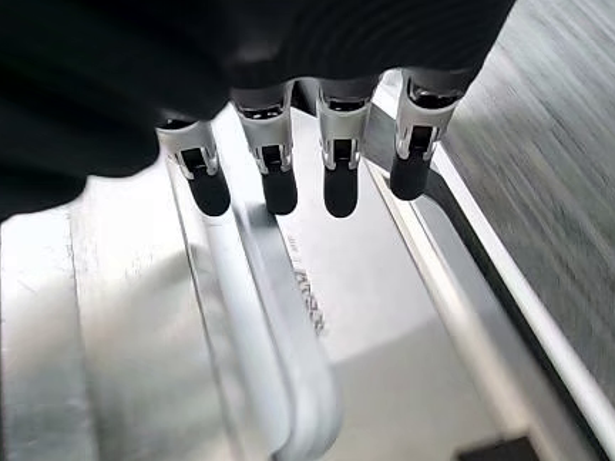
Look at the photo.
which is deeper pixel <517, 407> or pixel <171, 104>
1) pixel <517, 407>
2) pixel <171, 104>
1) pixel <517, 407>
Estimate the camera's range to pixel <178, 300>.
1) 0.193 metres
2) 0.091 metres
1) 0.193 metres
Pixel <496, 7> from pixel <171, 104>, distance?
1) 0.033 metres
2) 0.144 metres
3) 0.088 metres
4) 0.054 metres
4) 0.054 metres
